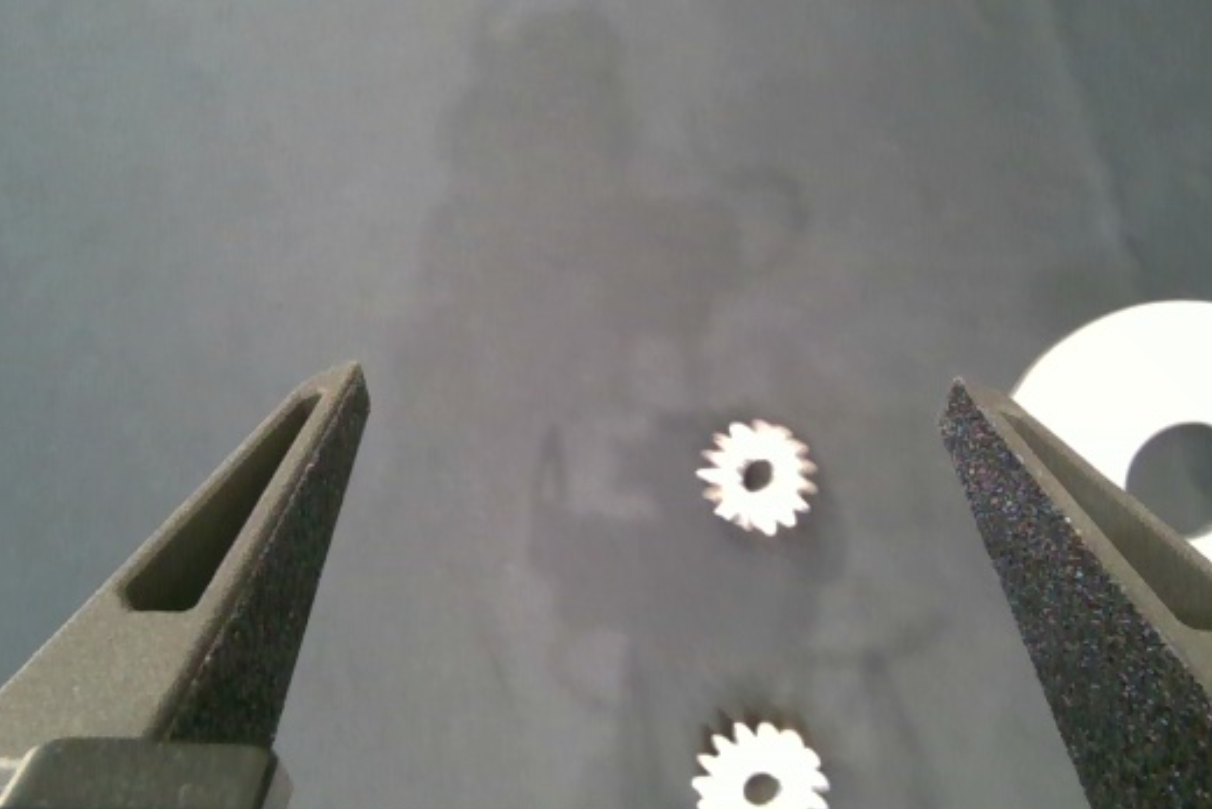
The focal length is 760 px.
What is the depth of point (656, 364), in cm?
32.1
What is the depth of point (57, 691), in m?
0.066
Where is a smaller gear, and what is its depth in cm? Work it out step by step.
Location: (760, 789)
Endpoints: (702, 774), (823, 774)
Size in the image = 823 - 702 = 121 px
Physical size: about 4.7 cm
Depth = focal length * physical size / size in the image = 760 * 4.7 / 121 = 29.5 cm
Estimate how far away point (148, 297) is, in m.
0.345
